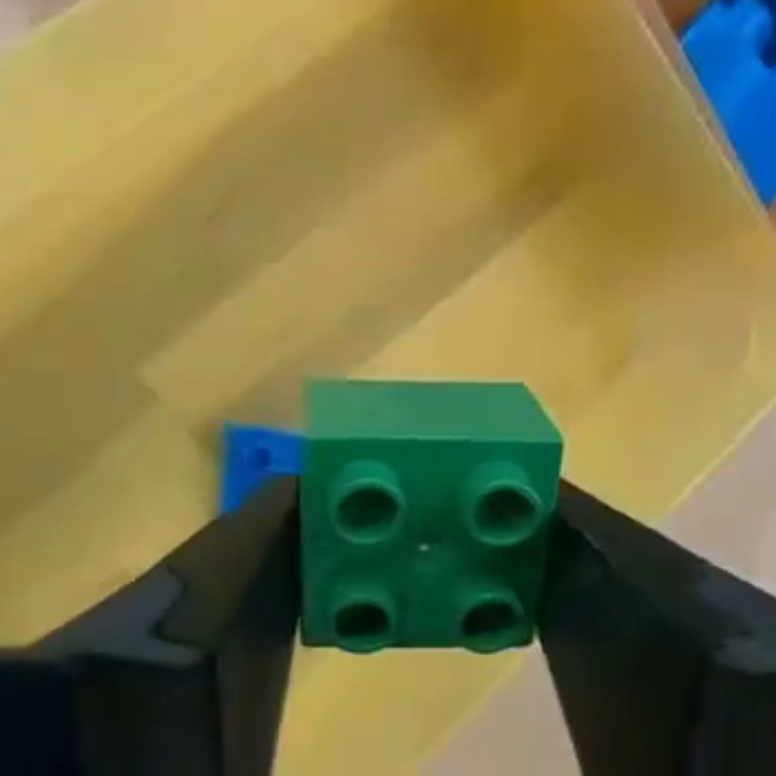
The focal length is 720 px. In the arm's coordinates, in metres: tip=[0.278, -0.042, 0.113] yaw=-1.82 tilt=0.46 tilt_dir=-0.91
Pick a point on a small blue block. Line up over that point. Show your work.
Small blue block: at (261, 447)
Spot straight below the gripper: (417, 509)
Offset right in the image ≈ -0.007 m
Offset up in the image ≈ 0.002 m
Image right, in the arm's axes = (cos(yaw), sin(yaw)) = (cos(-1.82), sin(-1.82)) = (-0.247, -0.969)
Image up, in the arm's axes = (-sin(yaw), cos(yaw)) = (0.969, -0.247)
Move = offset right × image right + offset up × image up = -0.007 × (-0.247, -0.969) + 0.002 × (0.969, -0.247) = (0.004, 0.006) m
Goal = tip + move = (0.278, -0.042) + (0.004, 0.006) = (0.282, -0.036) m
Distance to move = √(0.004² + 0.006²) = 0.007 m
Lined up before moving (within 0.02 m)? 0.007 < 0.02, so yes
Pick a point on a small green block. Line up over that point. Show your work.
Small green block: at (432, 456)
Spot straight below the gripper: (417, 509)
Offset right in the image ≈ -0.007 m (measured parallel to the ground, though from here the point appears right of the landing spot)
Offset up in the image ≈ 0.011 m
Image right, in the arm's axes = (cos(yaw), sin(yaw)) = (cos(-1.82), sin(-1.82)) = (-0.247, -0.969)
Image up, in the arm's axes = (-sin(yaw), cos(yaw)) = (0.969, -0.247)
Move = offset right × image right + offset up × image up = -0.007 × (-0.247, -0.969) + 0.011 × (0.969, -0.247) = (0.012, 0.004) m
Goal = tip + move = (0.278, -0.042) + (0.012, 0.004) = (0.290, -0.038) m
Distance to move = √(0.012² + 0.004²) = 0.013 m
Lined up before moving (within 0.02 m)? 0.013 < 0.02, so yes
